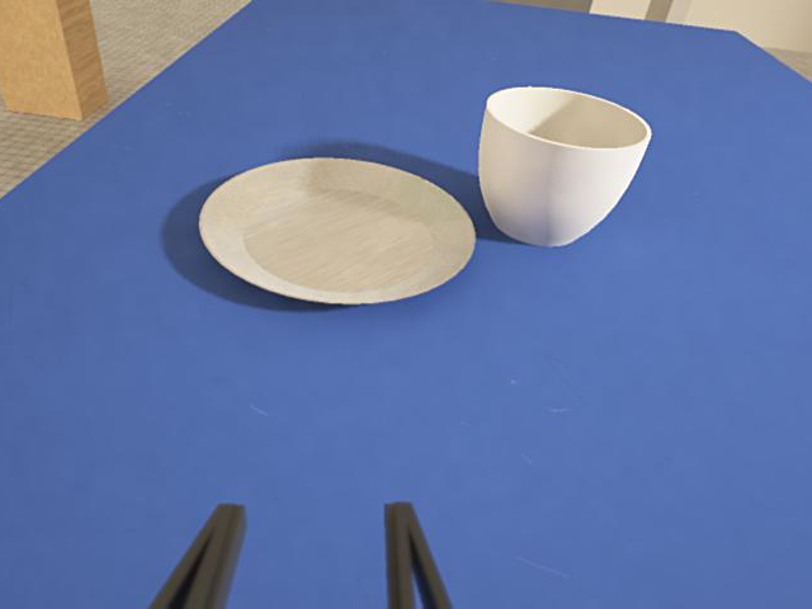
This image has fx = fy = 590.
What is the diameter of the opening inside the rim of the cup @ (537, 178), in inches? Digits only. 3.1
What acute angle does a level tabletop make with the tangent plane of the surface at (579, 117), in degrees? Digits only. 88
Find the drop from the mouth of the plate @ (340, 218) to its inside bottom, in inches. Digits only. 0.4
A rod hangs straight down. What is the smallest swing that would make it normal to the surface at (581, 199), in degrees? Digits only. 82
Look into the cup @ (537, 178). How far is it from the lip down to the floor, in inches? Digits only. 2.3
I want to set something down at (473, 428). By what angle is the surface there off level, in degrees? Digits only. 0
